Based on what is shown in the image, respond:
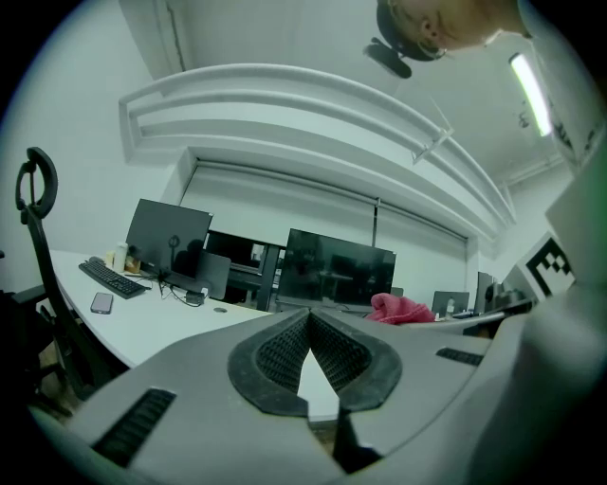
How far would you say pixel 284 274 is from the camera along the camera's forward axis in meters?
0.631

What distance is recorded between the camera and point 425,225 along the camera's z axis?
131.7 cm

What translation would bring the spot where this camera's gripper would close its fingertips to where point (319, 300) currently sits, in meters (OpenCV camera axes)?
(0.052, 0.229, 0.531)

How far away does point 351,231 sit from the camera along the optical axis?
3.815ft

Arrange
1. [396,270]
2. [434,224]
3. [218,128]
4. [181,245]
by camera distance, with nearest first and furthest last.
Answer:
1. [181,245]
2. [218,128]
3. [396,270]
4. [434,224]

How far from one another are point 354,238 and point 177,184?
154.3 centimetres

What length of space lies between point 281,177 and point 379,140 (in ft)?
2.958

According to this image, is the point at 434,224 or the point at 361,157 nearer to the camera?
the point at 361,157

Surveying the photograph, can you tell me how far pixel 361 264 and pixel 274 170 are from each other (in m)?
0.975

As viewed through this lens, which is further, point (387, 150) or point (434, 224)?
point (434, 224)

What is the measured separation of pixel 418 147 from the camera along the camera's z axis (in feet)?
2.520

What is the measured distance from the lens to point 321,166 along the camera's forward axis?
980 millimetres

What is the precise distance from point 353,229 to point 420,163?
37.24 inches

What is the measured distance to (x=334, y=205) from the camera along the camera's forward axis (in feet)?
3.842

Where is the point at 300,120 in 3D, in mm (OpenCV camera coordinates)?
(-48, -919, 899)

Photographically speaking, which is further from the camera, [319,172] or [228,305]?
[319,172]

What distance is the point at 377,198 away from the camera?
3.921ft

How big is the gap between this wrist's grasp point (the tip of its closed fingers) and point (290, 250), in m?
0.543

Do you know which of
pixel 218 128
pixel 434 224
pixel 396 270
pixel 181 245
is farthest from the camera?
pixel 434 224

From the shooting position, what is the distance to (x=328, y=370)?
0.077 meters

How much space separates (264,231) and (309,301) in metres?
0.639

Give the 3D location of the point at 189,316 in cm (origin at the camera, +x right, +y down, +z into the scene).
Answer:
(-45.7, 29.7, 42.6)

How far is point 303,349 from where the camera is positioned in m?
0.095

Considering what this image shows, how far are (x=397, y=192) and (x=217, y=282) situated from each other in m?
1.462

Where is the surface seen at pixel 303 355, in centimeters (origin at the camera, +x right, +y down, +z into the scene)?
(-0.2, 8.9, 9.3)

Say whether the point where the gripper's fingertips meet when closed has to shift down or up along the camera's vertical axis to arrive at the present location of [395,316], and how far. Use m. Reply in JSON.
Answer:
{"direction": "down", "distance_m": 0.020}

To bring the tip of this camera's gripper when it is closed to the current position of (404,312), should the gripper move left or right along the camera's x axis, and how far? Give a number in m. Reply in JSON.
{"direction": "right", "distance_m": 0.093}
